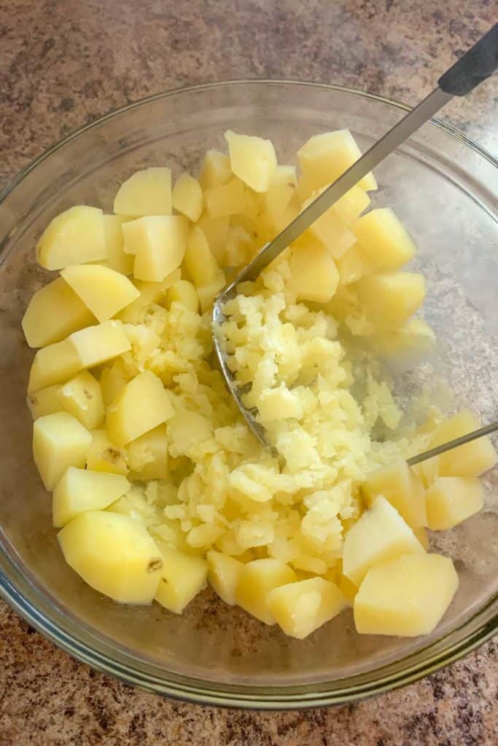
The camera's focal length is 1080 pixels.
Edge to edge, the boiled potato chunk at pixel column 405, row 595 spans 33 millimetres.
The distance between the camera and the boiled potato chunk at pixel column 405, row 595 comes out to 441 millimetres.
